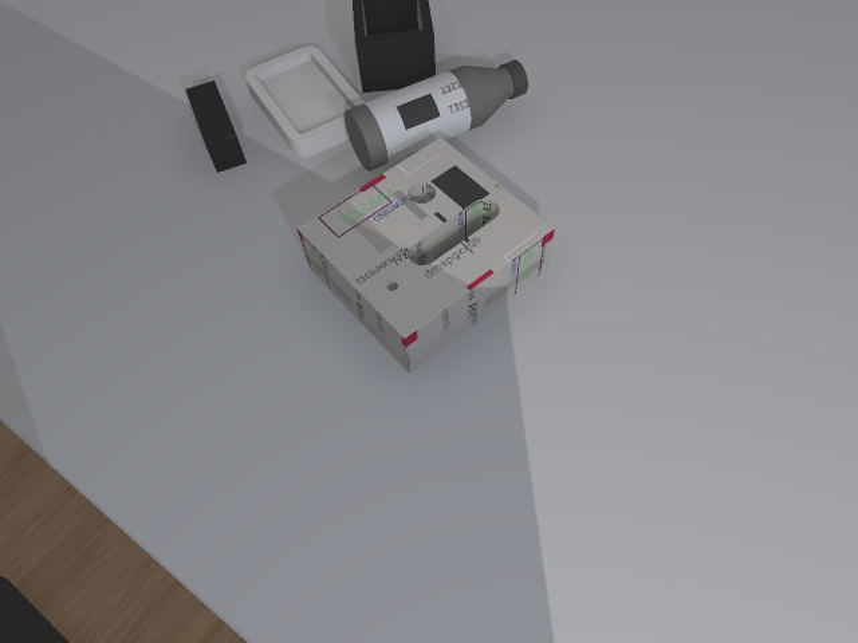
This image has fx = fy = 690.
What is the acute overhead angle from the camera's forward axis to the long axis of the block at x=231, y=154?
20 degrees
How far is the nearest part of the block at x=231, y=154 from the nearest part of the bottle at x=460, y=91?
9 centimetres
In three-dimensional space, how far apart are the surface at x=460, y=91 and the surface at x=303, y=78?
17 centimetres
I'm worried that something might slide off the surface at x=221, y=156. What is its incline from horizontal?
90 degrees
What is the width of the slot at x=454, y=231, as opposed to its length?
2 centimetres
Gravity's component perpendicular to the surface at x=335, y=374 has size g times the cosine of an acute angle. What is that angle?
0 degrees
